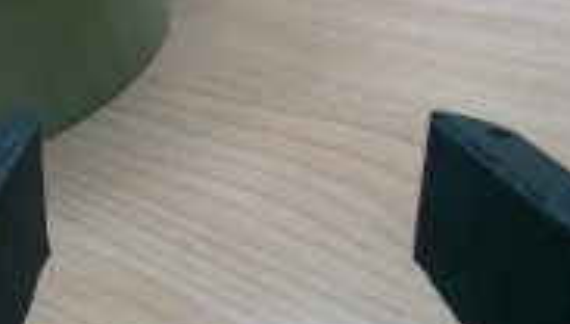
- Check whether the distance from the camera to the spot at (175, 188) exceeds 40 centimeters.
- No.
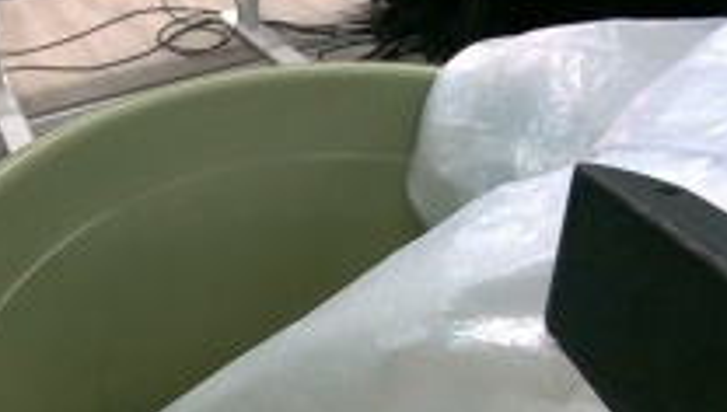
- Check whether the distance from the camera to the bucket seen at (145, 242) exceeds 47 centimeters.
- No.
